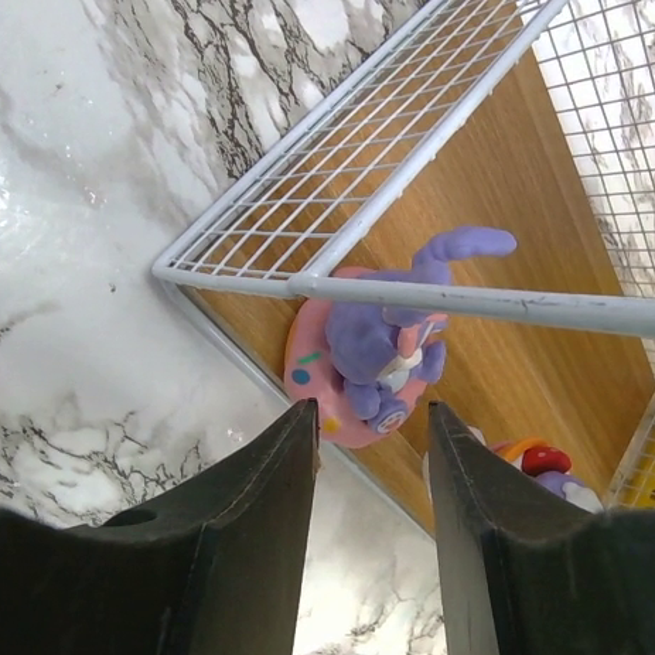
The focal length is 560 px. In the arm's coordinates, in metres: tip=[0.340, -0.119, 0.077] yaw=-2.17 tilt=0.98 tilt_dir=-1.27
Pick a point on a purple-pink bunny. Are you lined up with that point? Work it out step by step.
Purple-pink bunny: at (361, 331)
Going straight down, the gripper lands at: (274, 384)
Gap right in the image ≈ 0.009 m
Gap up in the image ≈ 0.021 m
Image right, in the arm's axes = (cos(yaw), sin(yaw)) = (cos(-2.17), sin(-2.17)) = (-0.564, -0.826)
Image up, in the arm's axes = (-sin(yaw), cos(yaw)) = (0.826, -0.564)
Move = gap right * image right + gap up * image up = 0.009 * (-0.564, -0.826) + 0.021 * (0.826, -0.564) = (0.012, -0.019) m
Target = tip + move = (0.340, -0.119) + (0.012, -0.019) = (0.352, -0.138) m
Length of the move = sqrt(0.012^2 + (-0.019)^2) = 0.022 m
Lined up (within 0.02 m)? 0.022 >= 0.02, so no
